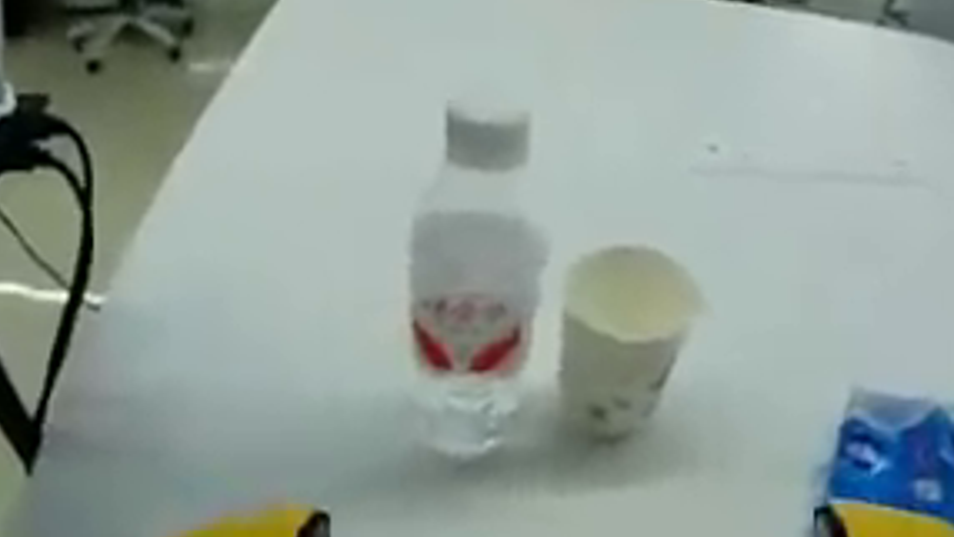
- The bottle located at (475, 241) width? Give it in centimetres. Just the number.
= 5.1
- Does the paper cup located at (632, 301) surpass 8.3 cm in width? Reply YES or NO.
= NO.
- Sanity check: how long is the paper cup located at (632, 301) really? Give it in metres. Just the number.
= 0.095
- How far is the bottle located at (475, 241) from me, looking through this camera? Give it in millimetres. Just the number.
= 268
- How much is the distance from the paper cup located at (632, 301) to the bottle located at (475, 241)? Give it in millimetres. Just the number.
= 96
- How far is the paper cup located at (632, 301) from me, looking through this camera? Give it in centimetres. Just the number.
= 33.2
